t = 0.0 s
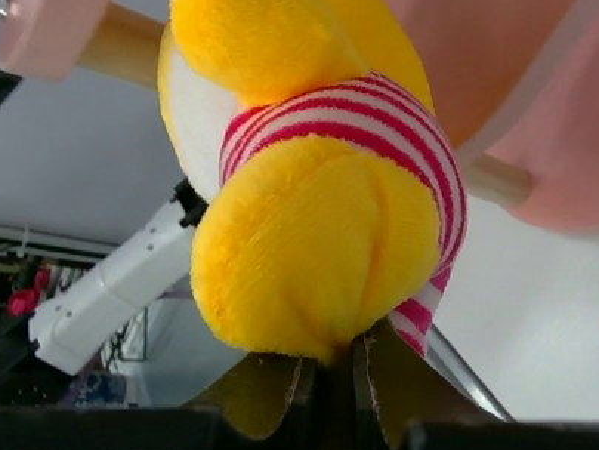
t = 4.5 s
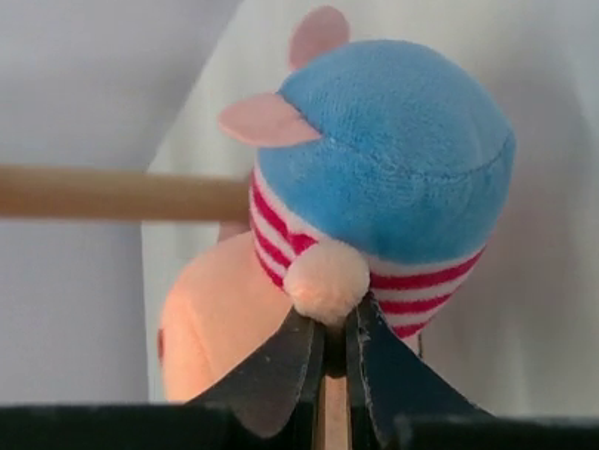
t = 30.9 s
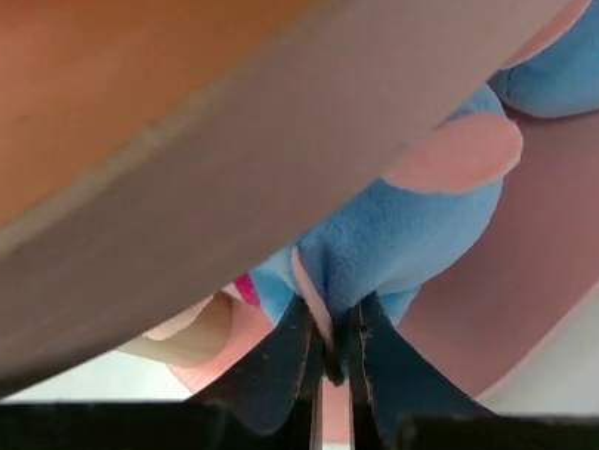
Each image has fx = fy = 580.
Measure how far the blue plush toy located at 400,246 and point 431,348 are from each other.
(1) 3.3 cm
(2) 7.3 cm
(2) 7.3 cm
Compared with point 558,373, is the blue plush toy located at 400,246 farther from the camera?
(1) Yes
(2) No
(2) No
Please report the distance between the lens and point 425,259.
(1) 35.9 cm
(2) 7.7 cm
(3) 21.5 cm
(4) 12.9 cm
(4) 12.9 cm
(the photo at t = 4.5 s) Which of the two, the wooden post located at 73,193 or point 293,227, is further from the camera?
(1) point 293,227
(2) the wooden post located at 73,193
(2) the wooden post located at 73,193
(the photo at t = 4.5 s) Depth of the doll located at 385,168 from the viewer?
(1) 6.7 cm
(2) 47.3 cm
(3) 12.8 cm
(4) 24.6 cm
(3) 12.8 cm
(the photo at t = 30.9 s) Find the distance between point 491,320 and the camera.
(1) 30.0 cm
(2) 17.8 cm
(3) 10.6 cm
(2) 17.8 cm
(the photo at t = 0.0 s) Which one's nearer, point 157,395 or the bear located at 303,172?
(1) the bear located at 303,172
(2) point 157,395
(1) the bear located at 303,172
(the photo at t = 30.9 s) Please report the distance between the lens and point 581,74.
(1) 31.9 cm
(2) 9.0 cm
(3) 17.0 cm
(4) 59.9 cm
(3) 17.0 cm
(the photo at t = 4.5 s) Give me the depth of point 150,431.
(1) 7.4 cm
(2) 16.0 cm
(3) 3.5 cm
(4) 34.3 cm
(3) 3.5 cm
